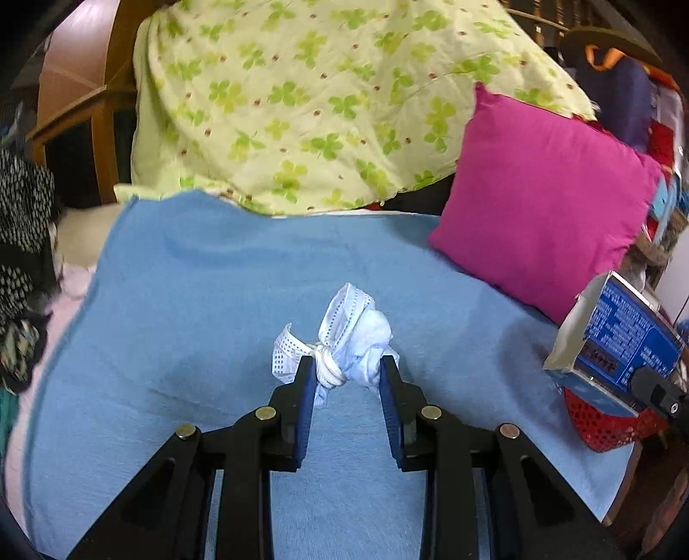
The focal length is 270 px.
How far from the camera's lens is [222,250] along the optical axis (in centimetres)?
43.8

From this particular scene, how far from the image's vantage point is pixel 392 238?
559 millimetres

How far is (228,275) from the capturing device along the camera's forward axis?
1.306 ft

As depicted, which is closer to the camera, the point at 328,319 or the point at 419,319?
the point at 328,319

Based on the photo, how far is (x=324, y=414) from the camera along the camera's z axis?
236 millimetres

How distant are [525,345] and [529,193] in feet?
0.780

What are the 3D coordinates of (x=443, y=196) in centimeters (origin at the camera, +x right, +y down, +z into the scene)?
(30.0, -29.9, 71.8)

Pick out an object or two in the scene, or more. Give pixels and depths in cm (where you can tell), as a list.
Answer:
- knotted white face mask (345, 340): 12.2 cm
- blue blanket (194, 310): 33.0 cm
- magenta pillow (547, 194): 29.5 cm
- red mesh basket (601, 418)
- green clover-print quilt (323, 95): 67.6 cm

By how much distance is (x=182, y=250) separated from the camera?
414 mm

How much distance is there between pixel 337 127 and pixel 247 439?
877 millimetres

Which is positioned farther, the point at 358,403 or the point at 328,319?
the point at 358,403

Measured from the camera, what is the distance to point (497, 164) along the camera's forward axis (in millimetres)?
346

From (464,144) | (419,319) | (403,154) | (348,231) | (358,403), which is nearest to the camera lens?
(358,403)

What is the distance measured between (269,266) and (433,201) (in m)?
0.568

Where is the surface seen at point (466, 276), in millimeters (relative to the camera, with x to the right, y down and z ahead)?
(225, -35, 448)

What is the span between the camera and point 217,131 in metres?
0.580

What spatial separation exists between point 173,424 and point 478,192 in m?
0.541

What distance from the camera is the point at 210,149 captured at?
586mm
